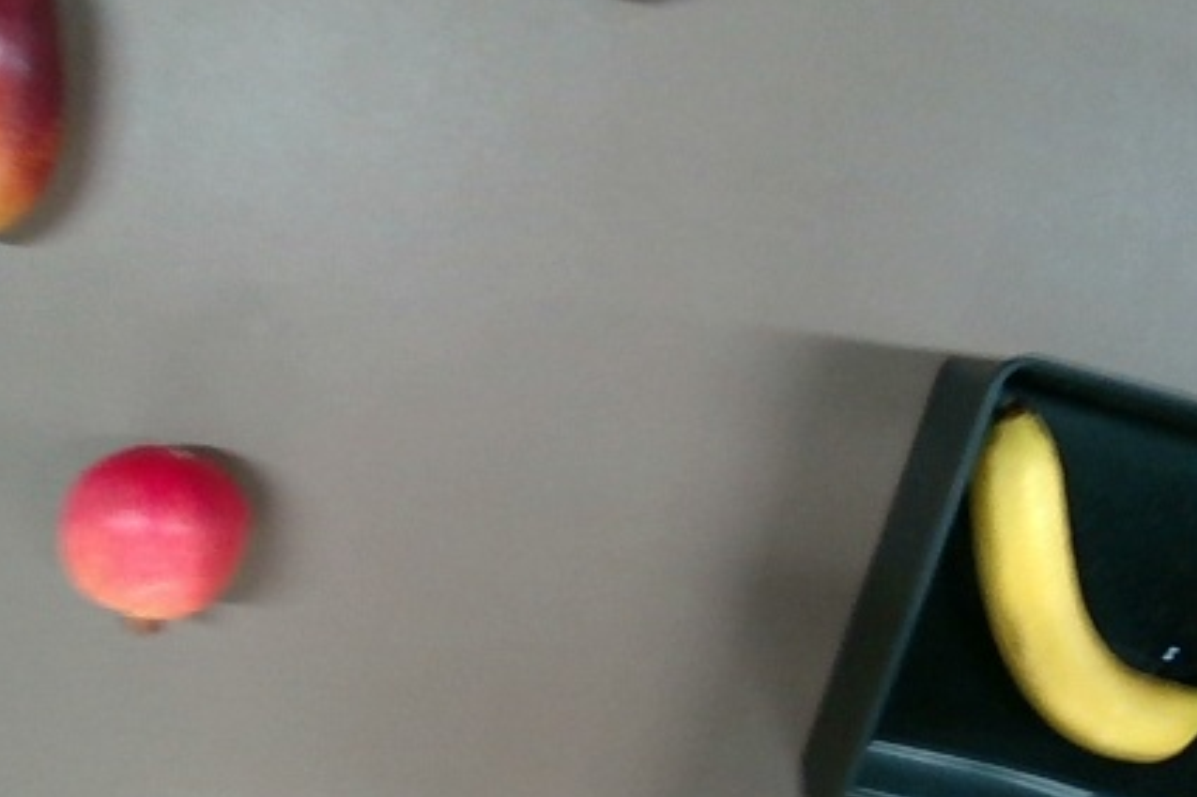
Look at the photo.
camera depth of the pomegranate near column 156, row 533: 0.465 m.
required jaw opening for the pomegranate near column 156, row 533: 0.082 m.
